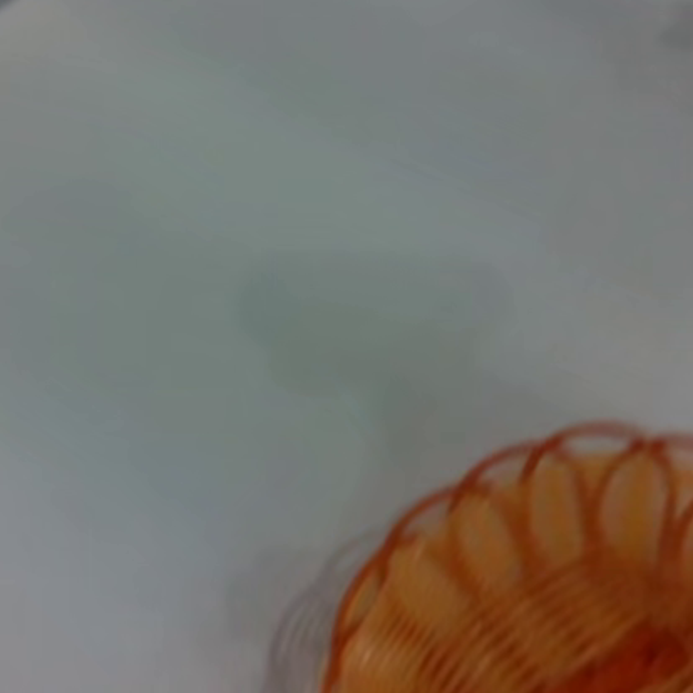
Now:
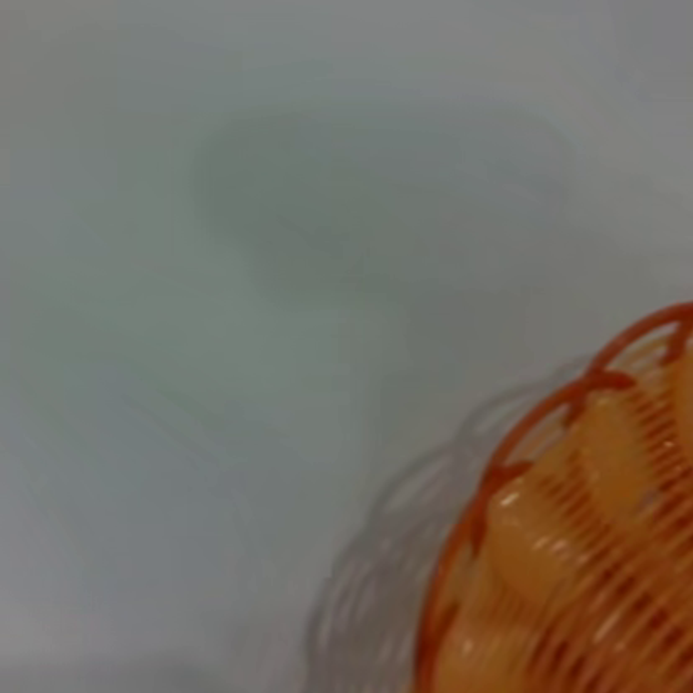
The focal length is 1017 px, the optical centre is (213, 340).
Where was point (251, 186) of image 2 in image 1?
[265, 351]
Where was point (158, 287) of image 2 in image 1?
[197, 419]
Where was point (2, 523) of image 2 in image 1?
[86, 577]
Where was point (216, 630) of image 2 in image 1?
[229, 657]
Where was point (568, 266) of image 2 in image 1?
[485, 419]
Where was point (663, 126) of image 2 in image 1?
[560, 321]
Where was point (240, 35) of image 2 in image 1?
[261, 243]
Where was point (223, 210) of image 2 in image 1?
[244, 367]
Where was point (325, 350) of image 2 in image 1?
[312, 469]
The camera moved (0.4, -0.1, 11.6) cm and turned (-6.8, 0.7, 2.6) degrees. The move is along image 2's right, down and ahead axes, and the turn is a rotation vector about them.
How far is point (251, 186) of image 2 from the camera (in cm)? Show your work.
Match in image 1: (265, 351)
Lens distortion: small
Without the rotation = (265, 351) rotated by (6.8, -0.7, -2.6) degrees = (251, 228)
Shift in y = 228 - 186 = 42 px
Pixels from centre = 228 - 340 = -112 px
Depth = (focal length * move down - pixels from centre * move ahead) / shift = (1017 * (-0.1) - (-112) * 11.6) / 42 = (-101.7 - (-1299.2)) / 42 = 1197.5 / 42 = 28.5 cm
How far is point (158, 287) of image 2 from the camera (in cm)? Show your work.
Match in image 1: (197, 419)
Lens distortion: small
Without the rotation = (197, 419) rotated by (6.8, -0.7, -2.6) degrees = (185, 299)
Shift in x = 185 - 158 = 27 px
Pixels from centre = 185 - 213 = -28 px
Depth = (focal length * move right - pixels from centre * move ahead) / shift = (1017 * 0.4 - (-28) * 11.6) / 27 = (406.8 - (-324.8)) / 27 = 731.6 / 27 = 27.1 cm
